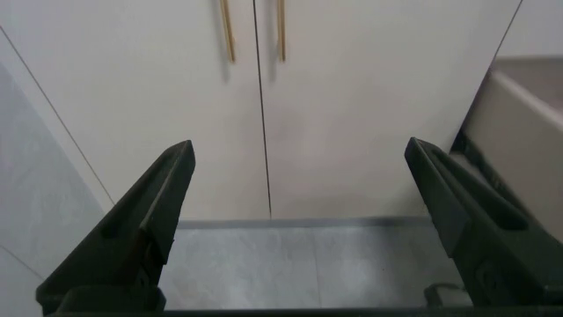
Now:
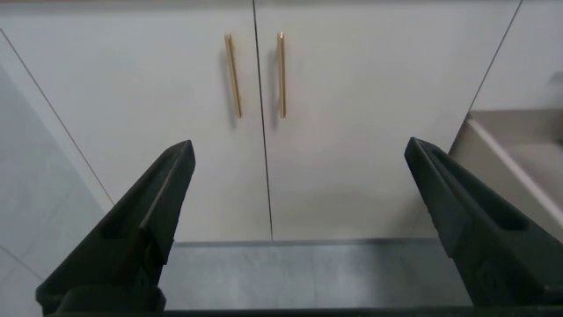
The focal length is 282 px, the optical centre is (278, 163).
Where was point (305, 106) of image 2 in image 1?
[308, 52]
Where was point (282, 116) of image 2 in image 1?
[281, 62]
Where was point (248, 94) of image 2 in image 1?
[242, 36]
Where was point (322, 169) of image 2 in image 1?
[326, 132]
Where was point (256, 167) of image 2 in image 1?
[252, 129]
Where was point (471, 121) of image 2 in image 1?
[495, 74]
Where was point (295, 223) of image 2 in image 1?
[295, 198]
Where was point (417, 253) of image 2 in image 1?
[428, 235]
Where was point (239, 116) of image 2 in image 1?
[233, 62]
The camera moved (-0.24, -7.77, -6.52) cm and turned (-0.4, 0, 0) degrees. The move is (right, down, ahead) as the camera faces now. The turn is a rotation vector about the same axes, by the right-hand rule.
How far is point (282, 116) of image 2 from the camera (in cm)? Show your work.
In image 1: (281, 62)
Lens distortion: small
With the camera's turn undone = (281, 62) rotated by (0.4, 0, 0) degrees = (281, 60)
Disparity in y = 60 − 116 = -56 px
Pixels from centre = 60 − 163 = -103 px
Depth = (focal length × move down − pixels from centre × move ahead) / disparity = (282 × (-7.77) − (-103) × (-6.52)) / (-56) = (-2191.14 − 671.56) / (-56) = -2862.7 / (-56) = 51.1 cm
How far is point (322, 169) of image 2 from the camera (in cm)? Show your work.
In image 1: (326, 132)
Lens distortion: small
With the camera's turn undone = (326, 132) rotated by (0.4, 0, 0) degrees = (326, 130)
Disparity in y = 130 − 169 = -39 px
Pixels from centre = 130 − 163 = -33 px
Depth = (focal length × move down − pixels from centre × move ahead) / disparity = (282 × (-7.77) − (-33) × (-6.52)) / (-39) = (-2191.14 − 215.16) / (-39) = -2406.3 / (-39) = 61.7 cm
